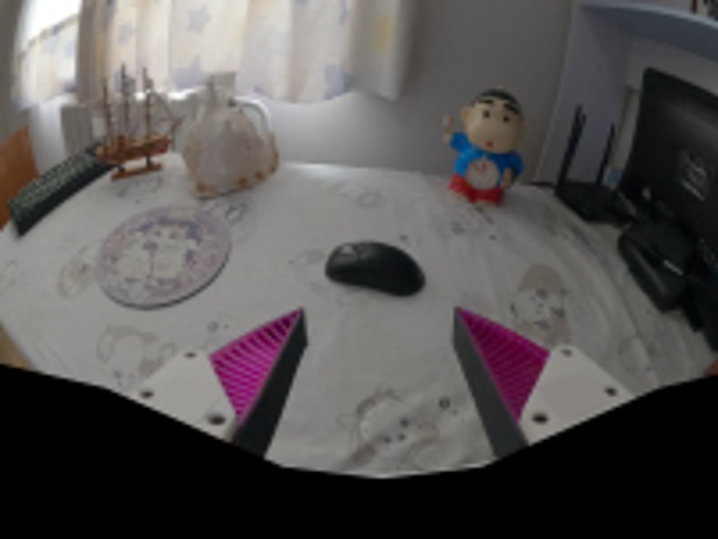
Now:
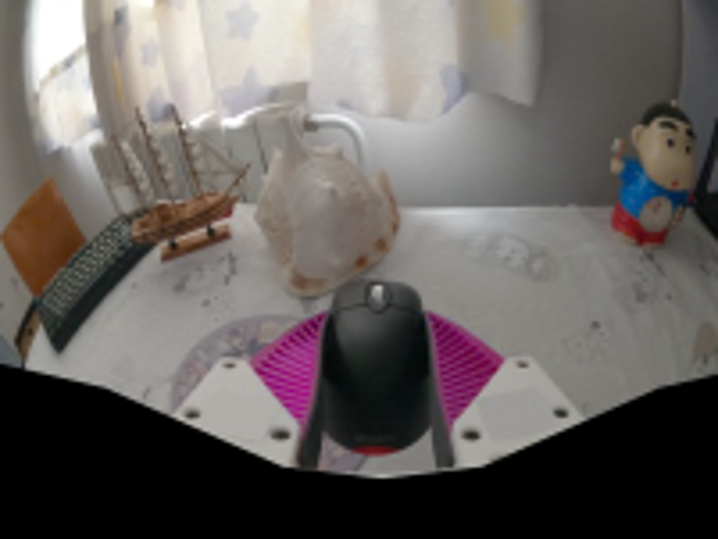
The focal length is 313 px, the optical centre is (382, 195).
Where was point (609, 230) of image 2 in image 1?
[444, 189]
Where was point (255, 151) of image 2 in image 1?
[189, 120]
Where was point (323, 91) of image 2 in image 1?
[245, 78]
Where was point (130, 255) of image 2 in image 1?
[89, 173]
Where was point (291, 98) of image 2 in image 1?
[223, 83]
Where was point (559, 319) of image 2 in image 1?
[373, 228]
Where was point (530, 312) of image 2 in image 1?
[351, 221]
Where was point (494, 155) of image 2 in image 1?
[372, 142]
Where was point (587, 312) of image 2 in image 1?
[399, 229]
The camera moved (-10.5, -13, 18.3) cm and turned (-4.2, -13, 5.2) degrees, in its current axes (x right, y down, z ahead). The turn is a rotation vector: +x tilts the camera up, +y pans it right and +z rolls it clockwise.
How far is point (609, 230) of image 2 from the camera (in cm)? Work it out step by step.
Match in image 1: (444, 189)
Lens distortion: too large to triangulate
Depth ≈ 40.6 cm
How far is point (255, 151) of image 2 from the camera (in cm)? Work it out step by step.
Match in image 1: (189, 120)
Lens distortion: too large to triangulate
Depth ≈ 64.8 cm
